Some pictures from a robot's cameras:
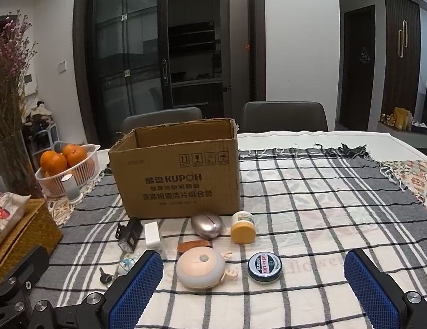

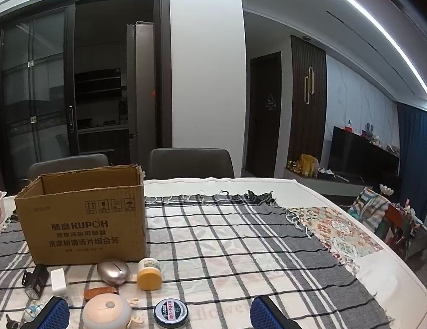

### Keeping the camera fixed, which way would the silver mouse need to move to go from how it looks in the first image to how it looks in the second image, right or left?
Left

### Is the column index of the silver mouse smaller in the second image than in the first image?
Yes

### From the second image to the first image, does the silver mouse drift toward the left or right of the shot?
Right

